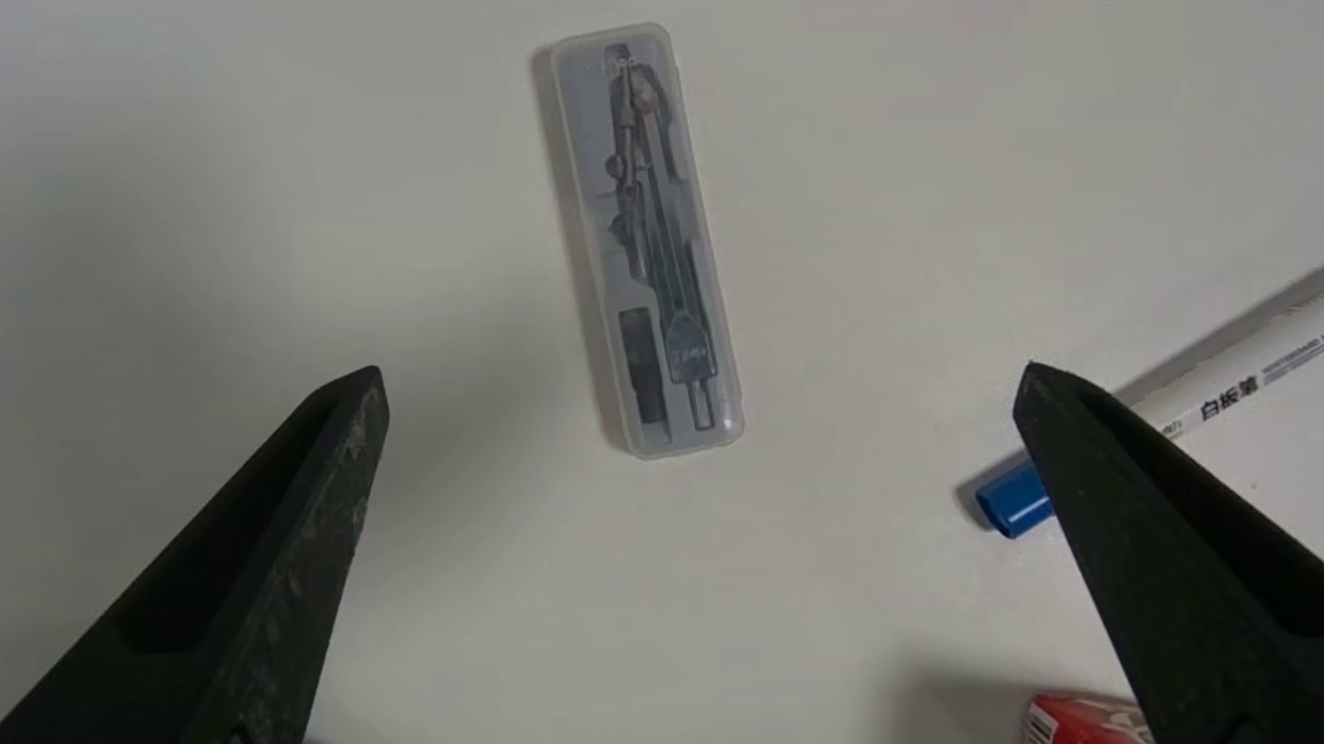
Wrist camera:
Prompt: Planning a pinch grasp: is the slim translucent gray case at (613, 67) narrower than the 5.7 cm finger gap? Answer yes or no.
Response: Yes.

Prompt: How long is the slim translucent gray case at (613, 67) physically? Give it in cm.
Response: Approximately 13.1 cm.

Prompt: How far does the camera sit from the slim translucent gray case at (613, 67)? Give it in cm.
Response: Approximately 25.9 cm.

